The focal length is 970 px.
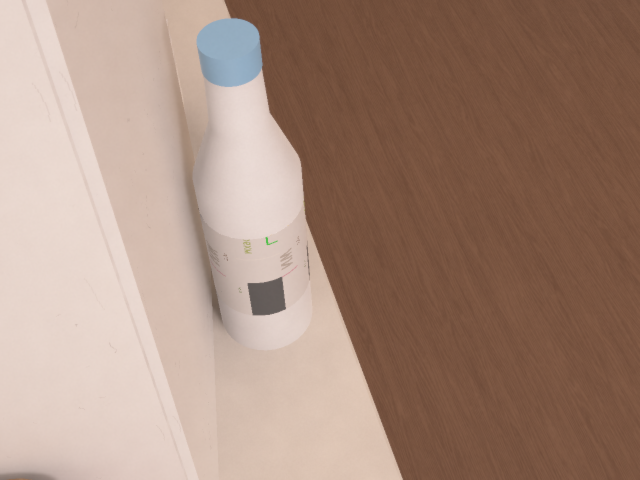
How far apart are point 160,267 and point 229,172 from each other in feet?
0.35

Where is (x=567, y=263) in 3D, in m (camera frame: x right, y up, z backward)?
(0.401, -0.038, -1.577)

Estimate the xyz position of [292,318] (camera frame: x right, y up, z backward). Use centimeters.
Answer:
(-1.7, -4.9, -60.8)

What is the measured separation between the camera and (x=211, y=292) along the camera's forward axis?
65.3 centimetres

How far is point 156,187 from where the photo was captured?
42.5 cm

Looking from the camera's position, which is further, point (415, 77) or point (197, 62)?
point (415, 77)

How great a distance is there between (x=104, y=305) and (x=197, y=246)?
0.793ft

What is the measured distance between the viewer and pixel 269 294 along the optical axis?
0.58 metres

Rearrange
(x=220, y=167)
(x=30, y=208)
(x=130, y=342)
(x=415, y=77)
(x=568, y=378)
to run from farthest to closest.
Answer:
(x=415, y=77) > (x=568, y=378) > (x=220, y=167) > (x=130, y=342) > (x=30, y=208)

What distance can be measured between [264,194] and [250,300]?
0.09 m

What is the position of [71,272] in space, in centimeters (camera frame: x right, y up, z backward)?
(-8.4, -1.1, -32.9)

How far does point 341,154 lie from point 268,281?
1194 mm

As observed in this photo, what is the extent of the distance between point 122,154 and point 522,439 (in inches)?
45.27

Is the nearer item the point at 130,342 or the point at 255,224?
the point at 130,342

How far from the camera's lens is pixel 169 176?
1.570 ft

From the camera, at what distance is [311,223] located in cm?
165.0

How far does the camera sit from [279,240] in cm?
54.3

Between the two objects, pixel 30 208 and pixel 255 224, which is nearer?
pixel 30 208

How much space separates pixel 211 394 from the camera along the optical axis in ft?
1.90

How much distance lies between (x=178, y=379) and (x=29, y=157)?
0.567 feet

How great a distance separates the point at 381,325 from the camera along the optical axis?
59.74 inches

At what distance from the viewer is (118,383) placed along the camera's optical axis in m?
0.39

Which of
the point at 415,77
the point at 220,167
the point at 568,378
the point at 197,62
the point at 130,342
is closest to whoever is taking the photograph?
the point at 130,342
